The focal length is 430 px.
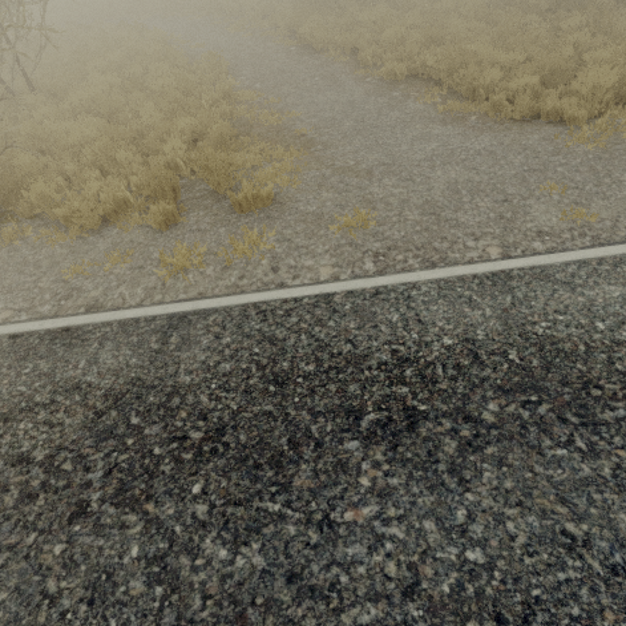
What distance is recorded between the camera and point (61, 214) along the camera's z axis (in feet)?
21.1

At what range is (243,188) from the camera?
19.8 ft

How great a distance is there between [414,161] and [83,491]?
628cm

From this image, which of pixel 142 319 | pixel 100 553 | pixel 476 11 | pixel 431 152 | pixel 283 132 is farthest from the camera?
pixel 476 11

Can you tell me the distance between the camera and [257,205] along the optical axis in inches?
248

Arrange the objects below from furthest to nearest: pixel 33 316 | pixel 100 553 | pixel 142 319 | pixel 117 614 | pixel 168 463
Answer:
1. pixel 33 316
2. pixel 142 319
3. pixel 168 463
4. pixel 100 553
5. pixel 117 614

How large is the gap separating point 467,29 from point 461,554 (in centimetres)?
1271

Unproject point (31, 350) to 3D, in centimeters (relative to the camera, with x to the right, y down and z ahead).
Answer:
(-298, 39, 443)

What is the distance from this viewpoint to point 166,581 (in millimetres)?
2715

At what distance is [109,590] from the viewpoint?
271cm

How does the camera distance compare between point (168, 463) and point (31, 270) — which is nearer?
point (168, 463)

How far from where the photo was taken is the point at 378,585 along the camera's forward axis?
2595 mm

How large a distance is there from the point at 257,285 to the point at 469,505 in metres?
3.19

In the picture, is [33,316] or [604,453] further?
[33,316]

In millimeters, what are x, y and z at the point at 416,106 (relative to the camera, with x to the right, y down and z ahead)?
(2196, -4401, 8983)

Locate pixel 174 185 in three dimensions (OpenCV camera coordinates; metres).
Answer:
(-2.19, -2.03, 6.62)

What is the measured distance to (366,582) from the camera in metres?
2.61

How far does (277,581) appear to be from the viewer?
105 inches

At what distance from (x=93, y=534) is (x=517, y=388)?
11.0 ft

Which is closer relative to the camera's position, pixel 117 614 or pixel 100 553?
pixel 117 614

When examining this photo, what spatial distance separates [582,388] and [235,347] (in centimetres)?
298

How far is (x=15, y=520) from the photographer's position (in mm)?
3089

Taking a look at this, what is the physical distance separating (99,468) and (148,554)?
2.81ft
